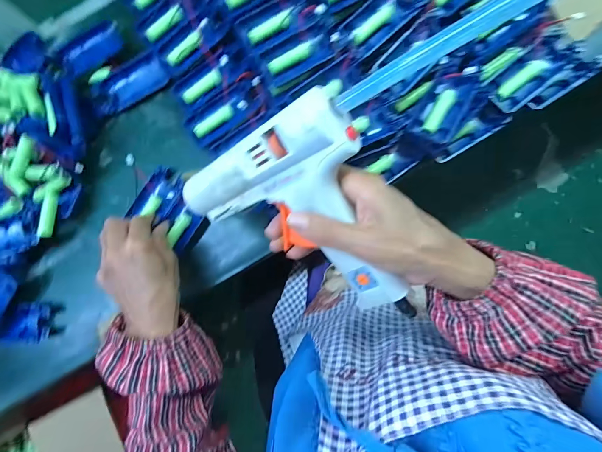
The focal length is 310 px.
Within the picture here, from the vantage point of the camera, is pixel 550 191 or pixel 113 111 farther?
pixel 550 191

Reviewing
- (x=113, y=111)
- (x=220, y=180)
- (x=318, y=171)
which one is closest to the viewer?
(x=318, y=171)

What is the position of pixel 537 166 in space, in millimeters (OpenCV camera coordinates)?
(764, -193, 1030)

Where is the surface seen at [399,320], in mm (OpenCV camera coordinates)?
(115, 110, 371)

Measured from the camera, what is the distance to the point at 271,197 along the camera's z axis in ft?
0.80

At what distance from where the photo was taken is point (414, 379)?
0.23 metres

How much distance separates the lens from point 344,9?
1.124 ft

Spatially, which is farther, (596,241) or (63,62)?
(596,241)

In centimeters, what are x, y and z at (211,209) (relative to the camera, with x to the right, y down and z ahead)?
(-8.1, -1.5, 28.3)

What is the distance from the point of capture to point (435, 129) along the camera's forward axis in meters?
0.33

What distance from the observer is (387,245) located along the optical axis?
0.690 ft

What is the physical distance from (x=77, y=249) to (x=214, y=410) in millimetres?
867

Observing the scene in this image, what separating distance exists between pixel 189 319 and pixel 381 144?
280 mm

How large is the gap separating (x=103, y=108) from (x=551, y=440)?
1.652ft

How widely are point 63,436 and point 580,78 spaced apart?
877mm

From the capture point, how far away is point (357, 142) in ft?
0.67

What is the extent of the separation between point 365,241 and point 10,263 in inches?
16.79

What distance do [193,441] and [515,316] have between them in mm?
314

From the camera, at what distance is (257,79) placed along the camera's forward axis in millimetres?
359

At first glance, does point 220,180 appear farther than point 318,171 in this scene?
Yes

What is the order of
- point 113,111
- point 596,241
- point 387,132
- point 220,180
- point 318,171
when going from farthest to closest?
point 596,241 → point 113,111 → point 387,132 → point 220,180 → point 318,171

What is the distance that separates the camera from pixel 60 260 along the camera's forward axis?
15.70 inches

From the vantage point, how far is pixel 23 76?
0.38 metres
